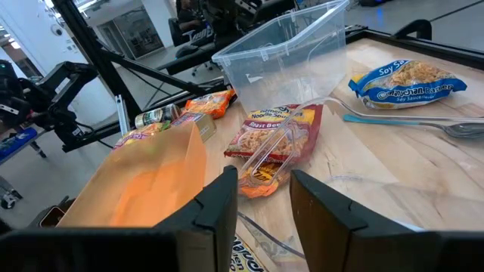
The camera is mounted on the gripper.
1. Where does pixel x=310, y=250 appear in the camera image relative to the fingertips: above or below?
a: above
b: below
b
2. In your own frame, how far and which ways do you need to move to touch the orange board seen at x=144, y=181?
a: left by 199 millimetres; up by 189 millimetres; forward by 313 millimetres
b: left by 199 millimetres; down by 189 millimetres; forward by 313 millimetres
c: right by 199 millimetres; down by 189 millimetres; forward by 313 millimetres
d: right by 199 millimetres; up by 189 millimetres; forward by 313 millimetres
b
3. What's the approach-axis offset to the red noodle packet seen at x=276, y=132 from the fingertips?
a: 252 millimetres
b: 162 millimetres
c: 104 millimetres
a
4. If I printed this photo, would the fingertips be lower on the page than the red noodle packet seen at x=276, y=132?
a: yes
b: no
a
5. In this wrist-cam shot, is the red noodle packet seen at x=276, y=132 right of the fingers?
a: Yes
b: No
a
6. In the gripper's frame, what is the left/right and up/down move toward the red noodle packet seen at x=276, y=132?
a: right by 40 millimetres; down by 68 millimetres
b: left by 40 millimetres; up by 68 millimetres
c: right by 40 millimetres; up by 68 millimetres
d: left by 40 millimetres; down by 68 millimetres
a
